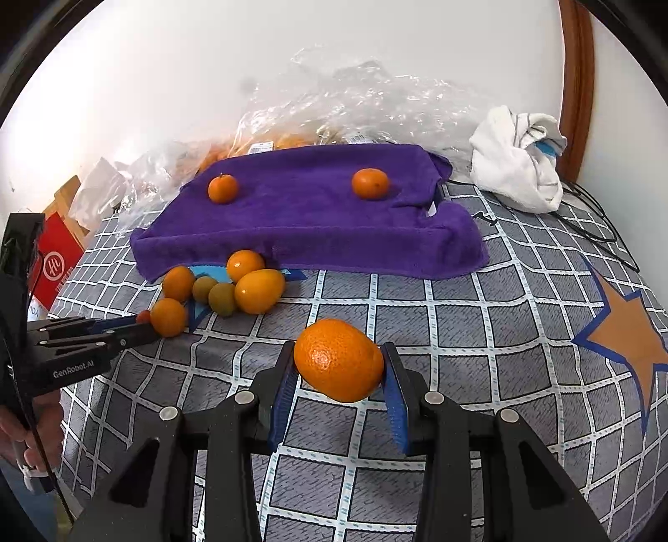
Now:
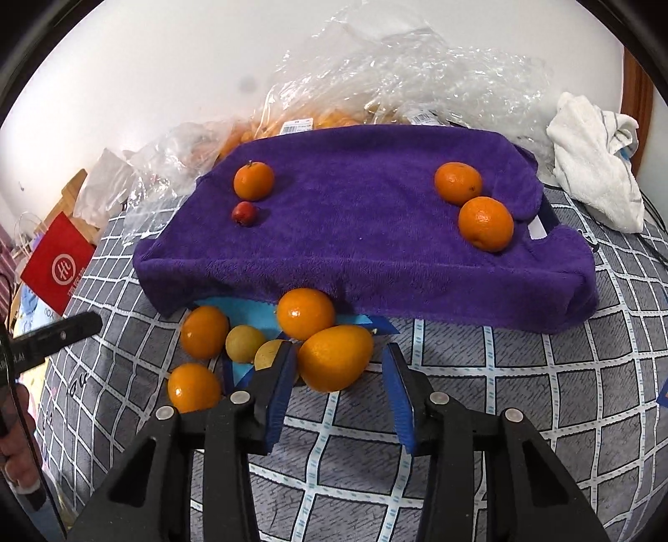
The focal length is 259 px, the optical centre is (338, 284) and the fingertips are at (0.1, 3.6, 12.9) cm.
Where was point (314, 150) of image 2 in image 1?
[270, 166]
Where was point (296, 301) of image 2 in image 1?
[239, 257]
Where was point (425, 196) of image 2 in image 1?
[346, 195]
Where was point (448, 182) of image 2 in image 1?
[361, 182]
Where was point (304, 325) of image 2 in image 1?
[242, 272]
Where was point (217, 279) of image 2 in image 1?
[192, 249]
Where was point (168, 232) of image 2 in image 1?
[157, 222]
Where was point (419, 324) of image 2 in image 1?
[322, 272]
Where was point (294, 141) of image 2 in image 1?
[256, 159]
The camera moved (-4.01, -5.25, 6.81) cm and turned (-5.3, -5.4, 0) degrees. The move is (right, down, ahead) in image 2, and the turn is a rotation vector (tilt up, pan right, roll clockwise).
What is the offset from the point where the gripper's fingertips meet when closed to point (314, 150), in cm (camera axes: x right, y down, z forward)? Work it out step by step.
In image 1: (270, 166)
Lens distortion: too large to triangulate
Depth by eye ≈ 27.3 cm
Right of the camera ≈ -2.9 cm
Down from the camera ≈ -15.7 cm
Offset = (right, down, depth) - fingertips = (-2.9, -15.7, 27.3) - (0.1, 3.6, 12.9) = (-3.0, -19.3, 14.4) cm
Would the fingertips close on that exact spot? no
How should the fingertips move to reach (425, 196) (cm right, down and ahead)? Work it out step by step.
In image 1: (346, 195)
Lens distortion: too large to triangulate
Depth by eye ≈ 20.5 cm
Right of the camera ≈ 7.5 cm
Down from the camera ≈ -7.5 cm
Offset = (right, down, depth) - fingertips = (7.5, -7.5, 20.5) - (0.1, 3.6, 12.9) = (7.4, -11.1, 7.6) cm
Would the fingertips close on that exact spot? no
